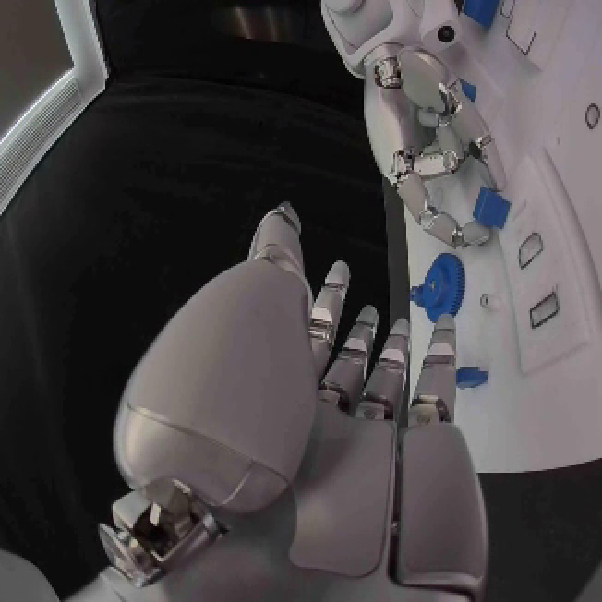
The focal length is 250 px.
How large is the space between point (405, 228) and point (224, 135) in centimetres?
62.3

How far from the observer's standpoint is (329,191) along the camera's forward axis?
2.291 ft

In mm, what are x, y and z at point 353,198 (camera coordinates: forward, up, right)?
(701, 235, 158)

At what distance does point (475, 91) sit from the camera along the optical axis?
0.631 ft

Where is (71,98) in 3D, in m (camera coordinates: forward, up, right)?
(0.547, 0.584, -0.858)

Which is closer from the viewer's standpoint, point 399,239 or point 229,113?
point 399,239

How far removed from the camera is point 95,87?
60.2 centimetres

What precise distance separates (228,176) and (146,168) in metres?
0.259

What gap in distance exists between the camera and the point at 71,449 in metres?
0.381

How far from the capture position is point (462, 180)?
236mm

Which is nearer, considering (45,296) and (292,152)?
(45,296)

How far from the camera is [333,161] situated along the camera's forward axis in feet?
2.436

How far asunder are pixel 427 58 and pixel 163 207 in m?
0.651

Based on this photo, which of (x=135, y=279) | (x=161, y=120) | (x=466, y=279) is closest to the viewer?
(x=466, y=279)

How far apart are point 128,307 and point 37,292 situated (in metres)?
0.306

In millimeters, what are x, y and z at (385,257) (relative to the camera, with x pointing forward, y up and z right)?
(653, 88, 226)

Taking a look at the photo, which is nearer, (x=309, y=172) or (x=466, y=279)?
(x=466, y=279)

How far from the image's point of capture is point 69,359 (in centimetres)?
42.8

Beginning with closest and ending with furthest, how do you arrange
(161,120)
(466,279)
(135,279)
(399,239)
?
(466,279) < (399,239) < (135,279) < (161,120)

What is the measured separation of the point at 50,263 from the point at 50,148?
1.498 feet

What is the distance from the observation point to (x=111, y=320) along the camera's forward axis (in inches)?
18.89

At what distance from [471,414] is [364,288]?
1.409ft

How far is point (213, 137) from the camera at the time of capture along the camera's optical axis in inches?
27.19
